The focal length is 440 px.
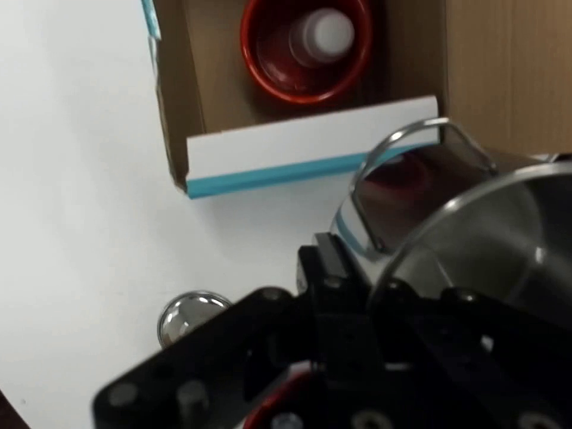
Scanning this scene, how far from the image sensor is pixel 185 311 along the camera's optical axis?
446mm

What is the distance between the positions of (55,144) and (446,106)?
343mm

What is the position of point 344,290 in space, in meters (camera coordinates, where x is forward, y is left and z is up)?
(0.128, -0.017, -0.022)

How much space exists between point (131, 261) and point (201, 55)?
211mm

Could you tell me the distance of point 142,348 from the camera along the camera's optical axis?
1.506 ft

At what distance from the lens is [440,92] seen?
0.234m

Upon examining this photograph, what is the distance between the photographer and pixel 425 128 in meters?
0.196

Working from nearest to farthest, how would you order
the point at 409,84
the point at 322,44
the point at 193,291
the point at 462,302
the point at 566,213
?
1. the point at 462,302
2. the point at 566,213
3. the point at 409,84
4. the point at 322,44
5. the point at 193,291

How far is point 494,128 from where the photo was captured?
0.229 meters

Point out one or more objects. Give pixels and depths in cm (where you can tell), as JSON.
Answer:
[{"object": "shaker", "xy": [329, 36], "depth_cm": 31.6}, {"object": "mug", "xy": [269, 63]}]

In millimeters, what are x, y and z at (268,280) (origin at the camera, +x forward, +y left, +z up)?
(441, 18, -67)

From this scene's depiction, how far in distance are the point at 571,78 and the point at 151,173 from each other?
0.325m

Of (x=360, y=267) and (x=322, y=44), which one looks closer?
(x=360, y=267)

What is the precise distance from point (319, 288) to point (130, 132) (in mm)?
326

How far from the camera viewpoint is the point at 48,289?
43.7 centimetres

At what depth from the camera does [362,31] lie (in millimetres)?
319

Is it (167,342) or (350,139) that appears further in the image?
(167,342)

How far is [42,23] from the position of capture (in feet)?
1.214
